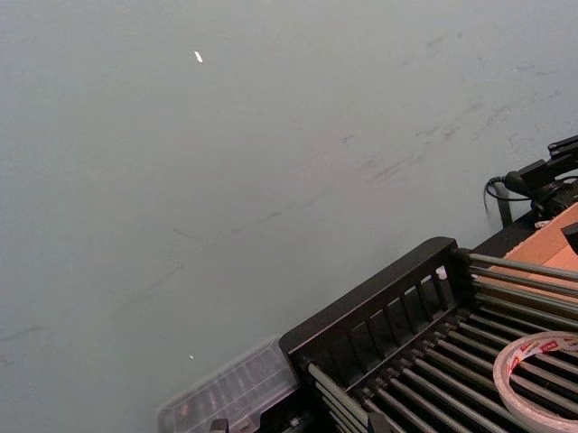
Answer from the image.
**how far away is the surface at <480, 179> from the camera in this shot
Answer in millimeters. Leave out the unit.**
618

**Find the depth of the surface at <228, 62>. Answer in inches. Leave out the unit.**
15.5

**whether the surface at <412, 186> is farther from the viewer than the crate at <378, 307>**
Yes

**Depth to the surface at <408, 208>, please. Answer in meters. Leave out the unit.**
0.564

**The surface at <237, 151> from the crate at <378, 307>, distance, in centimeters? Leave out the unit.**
24.8

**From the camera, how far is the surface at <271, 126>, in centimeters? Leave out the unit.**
44.0

